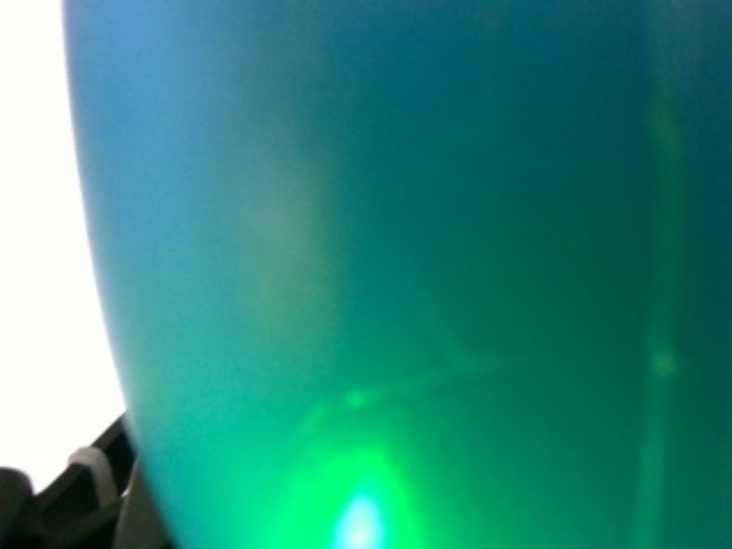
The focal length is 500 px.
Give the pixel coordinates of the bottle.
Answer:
(499, 250)

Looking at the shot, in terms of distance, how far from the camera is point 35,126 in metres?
0.272

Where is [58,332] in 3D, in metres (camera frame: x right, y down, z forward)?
(-0.131, 0.025, 0.217)

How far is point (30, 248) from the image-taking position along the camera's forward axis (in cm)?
23.7

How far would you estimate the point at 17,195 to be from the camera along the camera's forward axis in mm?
251

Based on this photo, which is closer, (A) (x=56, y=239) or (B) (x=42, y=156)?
(A) (x=56, y=239)

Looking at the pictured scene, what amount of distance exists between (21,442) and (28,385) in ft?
0.075

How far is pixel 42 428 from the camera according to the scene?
19.9 cm

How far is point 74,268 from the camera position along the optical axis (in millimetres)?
231

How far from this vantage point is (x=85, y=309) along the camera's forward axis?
0.727 ft

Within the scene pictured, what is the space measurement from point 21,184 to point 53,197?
0.021 metres

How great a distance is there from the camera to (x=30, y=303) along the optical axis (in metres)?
0.225

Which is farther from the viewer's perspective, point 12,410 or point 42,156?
point 42,156

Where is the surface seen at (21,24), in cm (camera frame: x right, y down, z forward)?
(-20.9, -15.3, 31.0)

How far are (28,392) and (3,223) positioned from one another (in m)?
0.090

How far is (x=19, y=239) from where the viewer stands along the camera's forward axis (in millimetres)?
240

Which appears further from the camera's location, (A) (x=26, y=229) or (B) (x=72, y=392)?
(A) (x=26, y=229)
